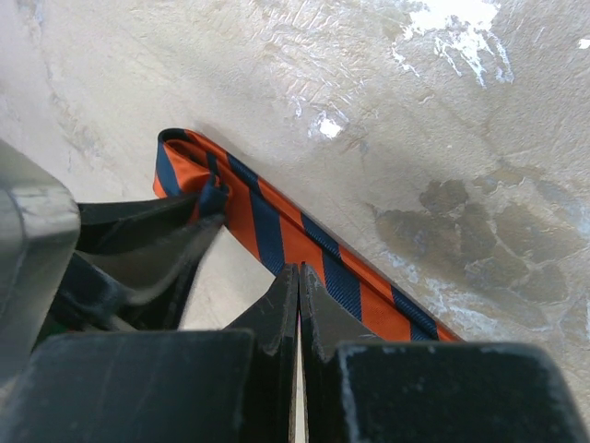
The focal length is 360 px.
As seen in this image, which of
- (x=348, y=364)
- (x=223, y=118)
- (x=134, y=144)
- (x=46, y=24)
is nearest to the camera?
(x=348, y=364)

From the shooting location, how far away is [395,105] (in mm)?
155

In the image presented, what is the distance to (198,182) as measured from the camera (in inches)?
8.11

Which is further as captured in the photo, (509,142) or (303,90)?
(303,90)

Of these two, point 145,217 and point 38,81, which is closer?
point 145,217

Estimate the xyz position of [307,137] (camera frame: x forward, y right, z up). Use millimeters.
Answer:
(185, 3, 46)

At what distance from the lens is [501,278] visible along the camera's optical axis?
0.15 metres

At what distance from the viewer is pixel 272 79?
18.6 centimetres

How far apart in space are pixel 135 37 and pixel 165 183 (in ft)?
0.35

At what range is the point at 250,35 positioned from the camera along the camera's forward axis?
0.19 m

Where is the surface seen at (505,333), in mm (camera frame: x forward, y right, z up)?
(157, 89, -47)

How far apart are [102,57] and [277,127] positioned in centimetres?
16.7

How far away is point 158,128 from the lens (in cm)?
25.1

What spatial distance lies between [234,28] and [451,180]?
136mm

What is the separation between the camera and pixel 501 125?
13.5 centimetres

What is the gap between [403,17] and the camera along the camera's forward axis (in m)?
0.14

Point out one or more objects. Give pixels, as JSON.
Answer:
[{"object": "tie", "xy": [304, 245]}]

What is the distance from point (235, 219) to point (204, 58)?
95 millimetres
